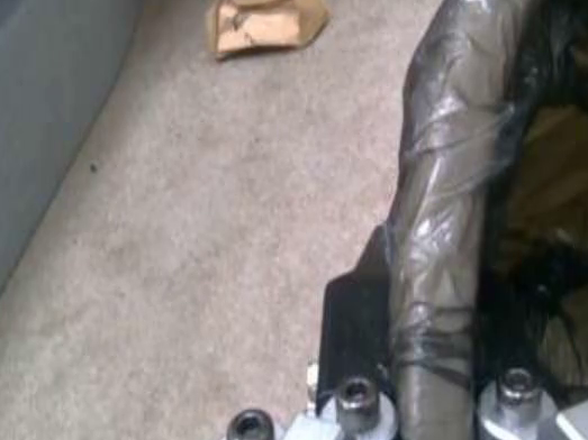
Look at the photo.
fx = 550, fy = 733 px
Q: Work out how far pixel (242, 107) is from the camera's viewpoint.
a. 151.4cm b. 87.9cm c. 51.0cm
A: b
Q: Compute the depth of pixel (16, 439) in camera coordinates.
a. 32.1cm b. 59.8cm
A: b
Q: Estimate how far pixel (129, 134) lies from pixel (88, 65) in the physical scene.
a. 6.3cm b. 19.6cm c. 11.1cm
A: c
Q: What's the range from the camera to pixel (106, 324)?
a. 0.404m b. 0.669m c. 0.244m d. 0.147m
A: b
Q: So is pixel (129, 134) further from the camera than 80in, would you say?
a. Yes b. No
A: b
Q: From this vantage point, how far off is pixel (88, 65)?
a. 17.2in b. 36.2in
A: b
